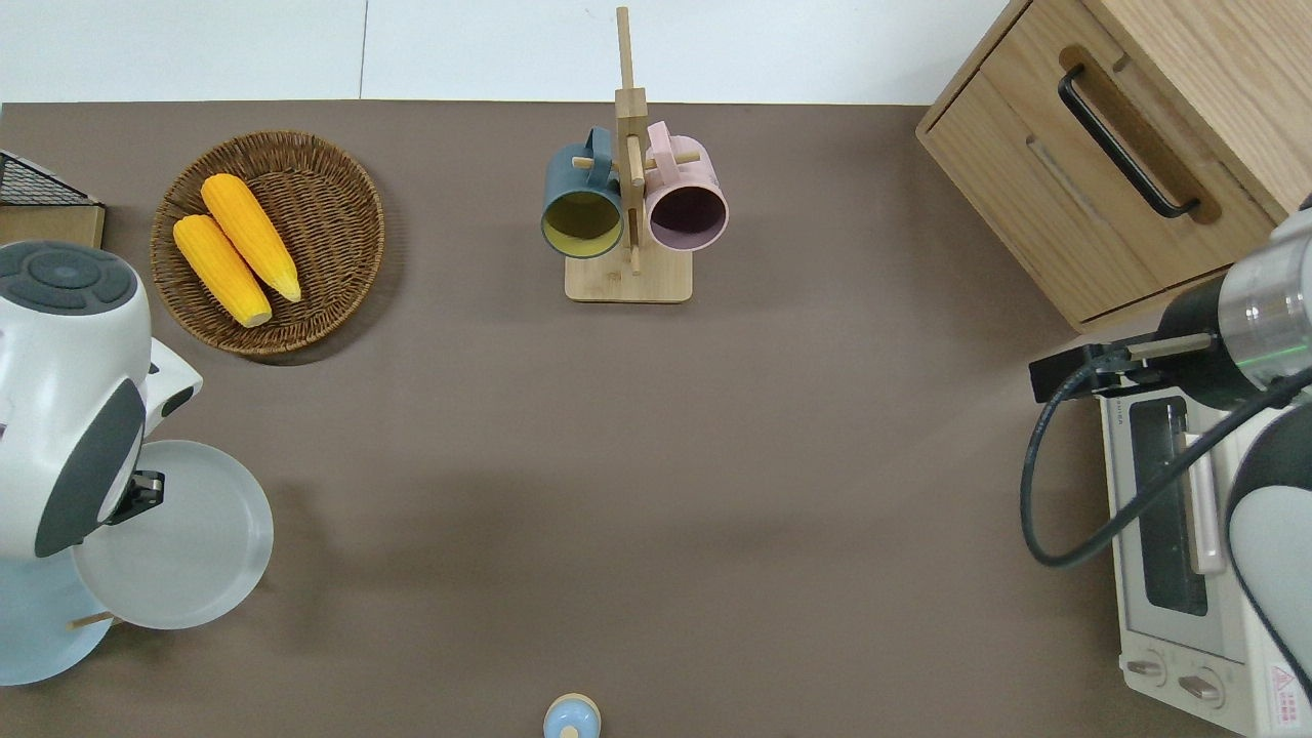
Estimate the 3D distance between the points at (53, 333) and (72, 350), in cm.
1.2
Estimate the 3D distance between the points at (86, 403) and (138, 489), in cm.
24.6
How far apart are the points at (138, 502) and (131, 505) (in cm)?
0.8
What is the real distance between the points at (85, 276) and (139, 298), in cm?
3.0
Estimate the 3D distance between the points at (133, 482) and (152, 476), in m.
0.029
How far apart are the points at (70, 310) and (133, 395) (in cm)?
6.4
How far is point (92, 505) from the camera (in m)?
0.399
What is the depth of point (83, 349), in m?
0.398
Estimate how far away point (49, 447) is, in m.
0.379
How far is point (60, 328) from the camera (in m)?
0.389
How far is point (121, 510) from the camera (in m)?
0.607
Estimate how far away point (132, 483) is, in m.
0.585
